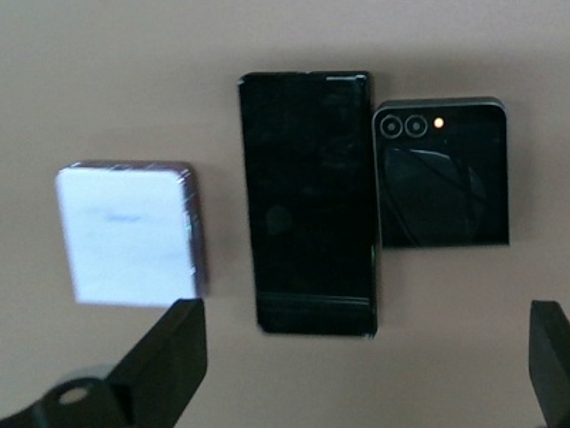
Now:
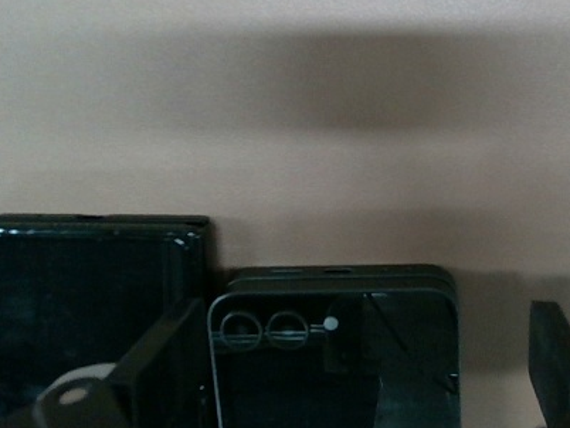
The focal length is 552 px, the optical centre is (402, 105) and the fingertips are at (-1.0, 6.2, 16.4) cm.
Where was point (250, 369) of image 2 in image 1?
[395, 150]
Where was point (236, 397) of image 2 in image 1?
[387, 166]
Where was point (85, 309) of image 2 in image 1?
[306, 119]
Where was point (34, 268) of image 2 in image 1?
[279, 95]
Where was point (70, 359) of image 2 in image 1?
[296, 149]
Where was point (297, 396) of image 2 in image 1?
[420, 165]
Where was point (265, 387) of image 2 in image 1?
[403, 160]
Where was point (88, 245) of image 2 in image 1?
[308, 81]
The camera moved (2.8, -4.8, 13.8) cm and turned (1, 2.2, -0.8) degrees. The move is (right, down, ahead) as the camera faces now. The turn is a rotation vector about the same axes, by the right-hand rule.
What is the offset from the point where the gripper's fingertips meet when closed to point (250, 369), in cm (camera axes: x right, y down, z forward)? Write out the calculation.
Same point in image 1: (395, 150)
Lens distortion: small
With the camera's turn undone = (395, 150) rotated by (-1, -2.2, 0.8) degrees = (373, 160)
Disparity in y = 160 - 369 = -209 px
Pixels from centre = 160 - 105 = 55 px
Depth = (focal length · move down - pixels from centre · move ahead) / disparity = (552 · (-4.8) - 55 · 13.8) / (-209) = (-2649.6 - 759) / (-209) = -3408.6 / (-209) = 16.3 cm
Right of the camera ≈ -4.6 cm
Down from the camera ≈ 7.9 cm
From the fingertips = (right, down, depth) - fingertips = (-4.6, 7.9, 16.3) - (-1.0, 6.2, 16.4) = (-3.6, 1.7, -0.1) cm
If I closed now, would that point be between the fingertips? maybe
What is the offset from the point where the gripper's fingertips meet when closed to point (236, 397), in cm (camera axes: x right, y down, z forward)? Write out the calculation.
Same point in image 1: (387, 166)
Lens distortion: small
With the camera's turn undone = (387, 166) rotated by (-1, -2.2, 0.8) degrees = (365, 176)
Disparity in y = 176 - 397 = -221 px
Pixels from centre = 176 - 105 = 71 px
Depth = (focal length · move down - pixels from centre · move ahead) / disparity = (552 · (-4.8) - 71 · 13.8) / (-221) = (-2649.6 - 979.8) / (-221) = -3629.4 / (-221) = 16.4 cm
Right of the camera = (x - centre x) · depth / focal length = (236 - 402) · 16.4 / 552 = -4.9 cm
Down from the camera = (y - centre y) · depth / focal length = (397 - 105) · 16.4 / 552 = 8.7 cm
From the fingertips = (right, down, depth) - fingertips = (-4.9, 8.7, 16.4) - (-1.0, 6.2, 16.4) = (-3.9, 2.5, 0.0) cm
If I closed now, would that point be between the fingertips? no
